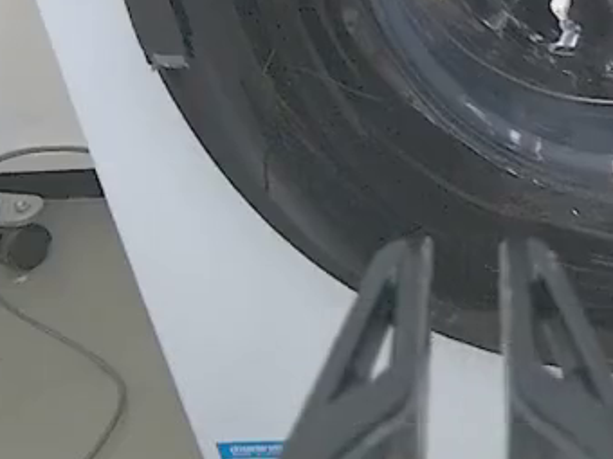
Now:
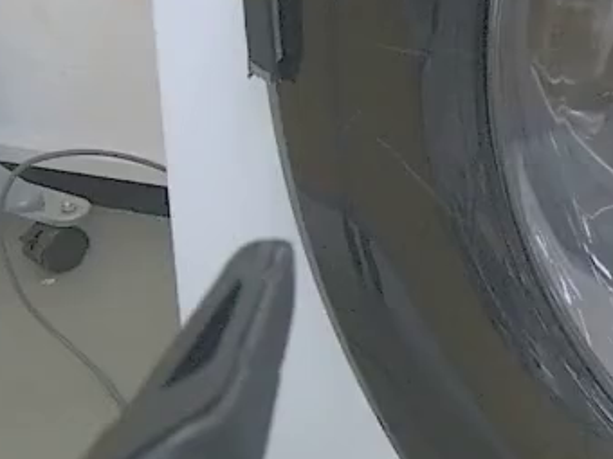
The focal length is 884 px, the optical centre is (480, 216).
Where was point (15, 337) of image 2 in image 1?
[1, 337]
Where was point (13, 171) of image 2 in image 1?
out of view
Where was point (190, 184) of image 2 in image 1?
[116, 166]
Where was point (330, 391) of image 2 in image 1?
[287, 322]
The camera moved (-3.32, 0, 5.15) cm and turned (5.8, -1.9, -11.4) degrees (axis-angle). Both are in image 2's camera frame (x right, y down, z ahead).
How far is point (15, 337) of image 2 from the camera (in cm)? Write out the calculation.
Same point in image 1: (1, 337)
Lens distortion: small
Without the rotation = (1, 337) rotated by (-5.8, 1.9, 11.4) degrees = (9, 331)
Disparity in x = 9 − 15 = -6 px, too small to triangulate
Depth by eye ≈ 88.7 cm
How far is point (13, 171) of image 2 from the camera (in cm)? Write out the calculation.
Same point in image 1: out of view, so can't triangulate
Depth by eye ≈ 105.9 cm
